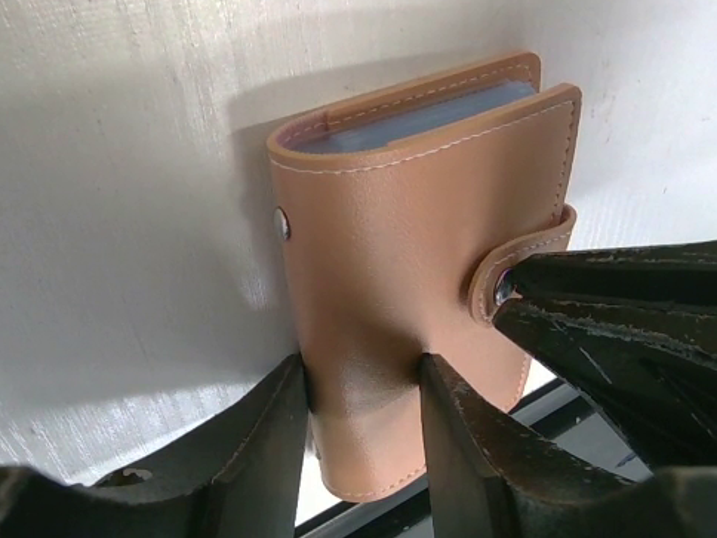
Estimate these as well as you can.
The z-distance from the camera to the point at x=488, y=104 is 5.2in.
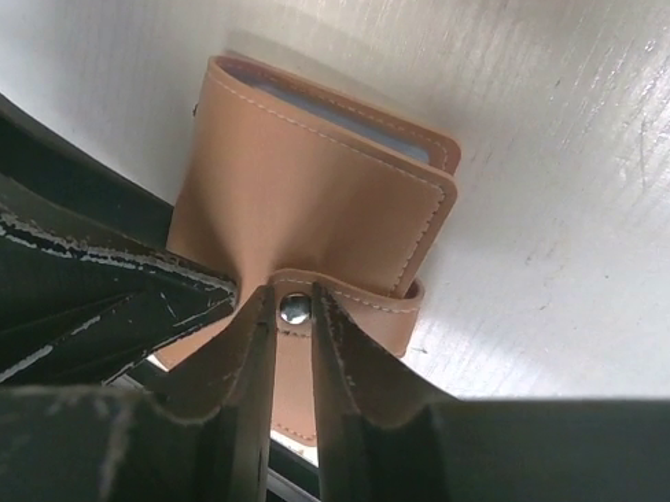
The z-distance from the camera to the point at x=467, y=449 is 1.3in.
